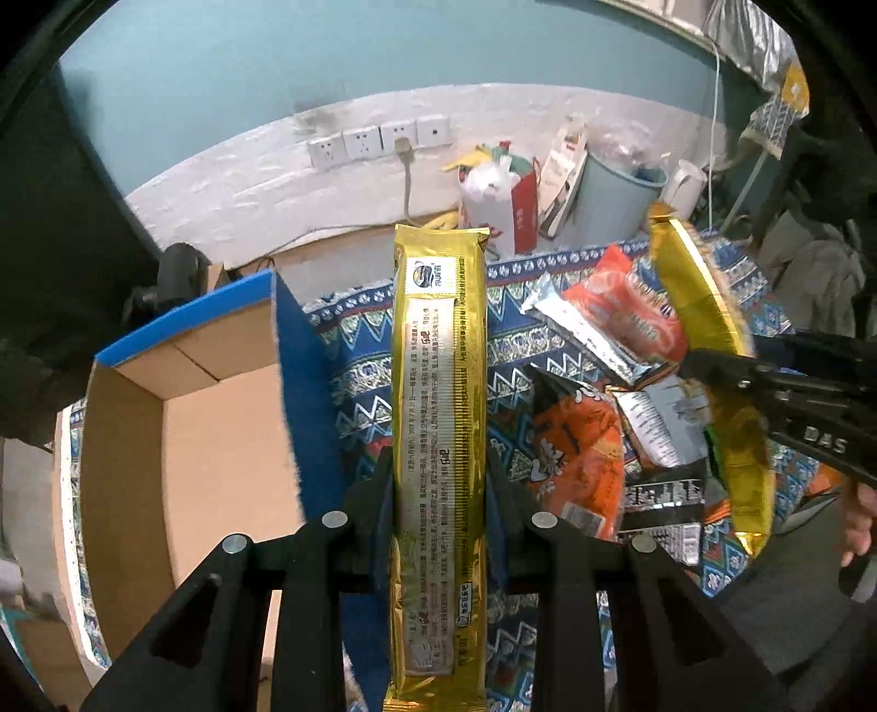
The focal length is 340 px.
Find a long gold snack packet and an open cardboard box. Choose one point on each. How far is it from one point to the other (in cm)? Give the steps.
Long gold snack packet: pixel (439, 384), depth ~ 11.1 cm
Open cardboard box: pixel (192, 438), depth ~ 27.1 cm
Gap across the image ~ 25.7 cm
Depth gap = 27.1 - 11.1 = 16.0 cm
Distance = sqrt(gap across the image**2 + depth gap**2) = sqrt(25.7**2 + 16.0**2) = 30.3 cm
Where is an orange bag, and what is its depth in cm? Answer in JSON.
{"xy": [581, 438], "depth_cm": 21.3}
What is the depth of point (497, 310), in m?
0.320
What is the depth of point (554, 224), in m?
0.828
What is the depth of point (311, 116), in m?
0.543
